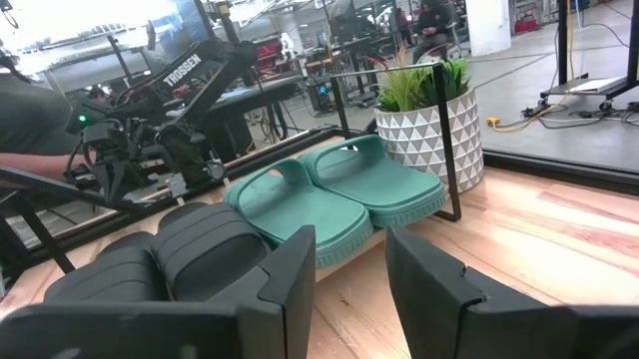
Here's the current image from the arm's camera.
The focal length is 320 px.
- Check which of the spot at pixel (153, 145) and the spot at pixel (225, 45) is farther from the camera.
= spot at pixel (225, 45)
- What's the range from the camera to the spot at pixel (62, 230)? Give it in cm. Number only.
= 72.8
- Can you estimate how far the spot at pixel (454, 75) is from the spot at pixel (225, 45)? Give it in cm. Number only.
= 53.8
